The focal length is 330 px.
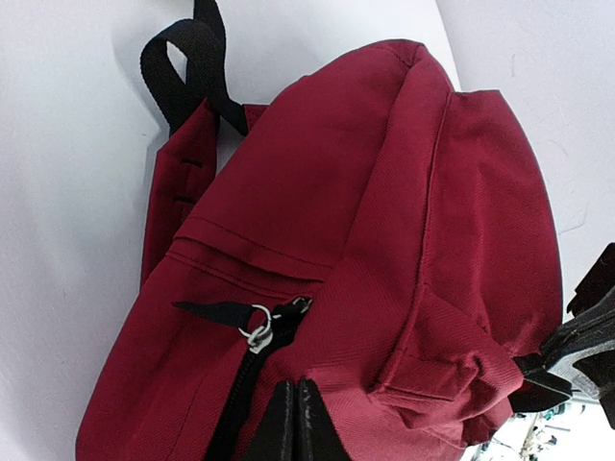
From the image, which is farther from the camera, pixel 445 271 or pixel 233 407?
pixel 445 271

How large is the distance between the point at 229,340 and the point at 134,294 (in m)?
0.094

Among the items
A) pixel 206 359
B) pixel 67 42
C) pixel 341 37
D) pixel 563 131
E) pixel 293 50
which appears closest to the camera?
pixel 206 359

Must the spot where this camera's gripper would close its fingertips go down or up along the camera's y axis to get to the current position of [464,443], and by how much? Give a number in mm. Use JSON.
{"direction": "down", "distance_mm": 130}

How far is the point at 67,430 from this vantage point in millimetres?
138

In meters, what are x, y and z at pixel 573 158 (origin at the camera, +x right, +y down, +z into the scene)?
(0.505, -0.121, 0.448)

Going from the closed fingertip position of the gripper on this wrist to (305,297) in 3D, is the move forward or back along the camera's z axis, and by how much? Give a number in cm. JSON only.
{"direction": "forward", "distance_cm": 3.2}

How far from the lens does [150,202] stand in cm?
17.6

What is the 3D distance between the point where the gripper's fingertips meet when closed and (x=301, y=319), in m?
0.028

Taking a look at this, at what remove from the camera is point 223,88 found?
0.188 meters

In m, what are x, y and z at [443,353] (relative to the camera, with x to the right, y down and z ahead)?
(0.050, 0.045, 0.100)

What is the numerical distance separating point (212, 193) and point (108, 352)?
118 mm

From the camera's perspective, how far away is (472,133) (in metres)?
0.153

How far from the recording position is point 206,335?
4.84 inches

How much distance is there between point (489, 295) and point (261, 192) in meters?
0.114

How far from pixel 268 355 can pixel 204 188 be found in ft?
0.414

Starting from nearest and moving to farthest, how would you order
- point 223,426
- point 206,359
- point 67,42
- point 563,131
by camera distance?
point 223,426, point 206,359, point 67,42, point 563,131

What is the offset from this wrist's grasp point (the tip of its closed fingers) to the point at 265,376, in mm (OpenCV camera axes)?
(-12, -1, 7)

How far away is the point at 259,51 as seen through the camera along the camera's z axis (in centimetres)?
23.4

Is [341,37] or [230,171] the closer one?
[230,171]

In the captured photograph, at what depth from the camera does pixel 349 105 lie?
164 mm

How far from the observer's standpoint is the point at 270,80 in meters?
0.242

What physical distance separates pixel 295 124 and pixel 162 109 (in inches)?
3.06

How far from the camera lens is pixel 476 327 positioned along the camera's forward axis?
10.4 centimetres

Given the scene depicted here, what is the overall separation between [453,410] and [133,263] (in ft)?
0.599

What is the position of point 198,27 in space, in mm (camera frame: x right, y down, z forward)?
(-53, -104, 145)

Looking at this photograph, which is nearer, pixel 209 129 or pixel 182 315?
pixel 182 315
